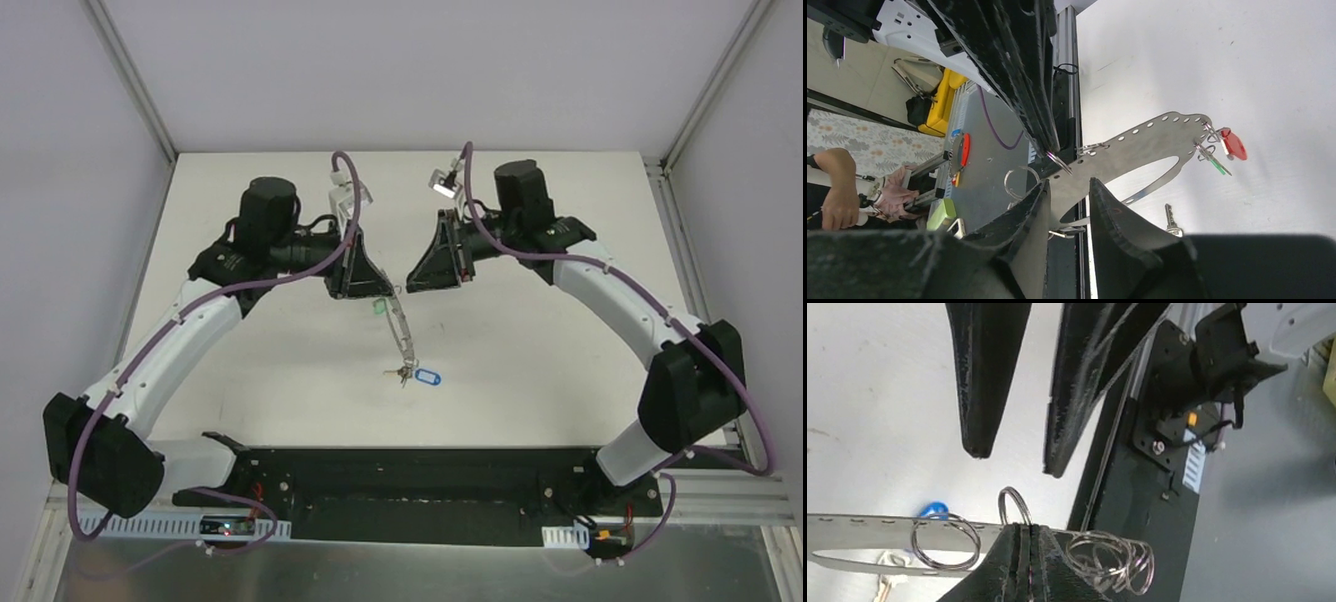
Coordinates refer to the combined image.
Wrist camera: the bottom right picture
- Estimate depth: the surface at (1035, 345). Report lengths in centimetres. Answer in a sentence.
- From the lens, the surface at (1035, 345) is about 50.4 cm away.
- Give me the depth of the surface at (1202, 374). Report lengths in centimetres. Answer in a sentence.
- From the lens, the surface at (1202, 374) is about 52.7 cm away.
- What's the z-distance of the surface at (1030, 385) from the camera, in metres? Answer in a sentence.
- The surface at (1030, 385) has a depth from the camera of 0.487 m.
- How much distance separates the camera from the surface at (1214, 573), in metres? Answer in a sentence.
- The surface at (1214, 573) has a depth from the camera of 0.564 m.
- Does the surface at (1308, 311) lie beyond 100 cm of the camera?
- nope
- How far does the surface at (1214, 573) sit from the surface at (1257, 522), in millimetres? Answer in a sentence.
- The Euclidean distance from the surface at (1257, 522) to the surface at (1214, 573) measures 113 mm.
